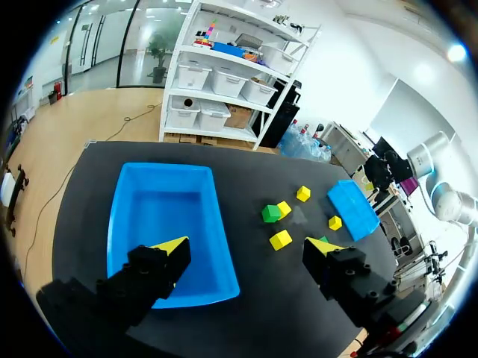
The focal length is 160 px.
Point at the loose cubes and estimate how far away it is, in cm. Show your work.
Location: (281, 239)
Endpoints: (271, 246), (288, 234)
Apparent size = √((288 - 271)² + (246 - 234)²) = 21 px
True size ≈ 4.3 cm
Distance = focal length × true size / apparent size = 160 × 4.3 / 21 = 32.8 cm
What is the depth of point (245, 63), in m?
1.081
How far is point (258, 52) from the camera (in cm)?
116.0
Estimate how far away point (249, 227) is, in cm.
32.7
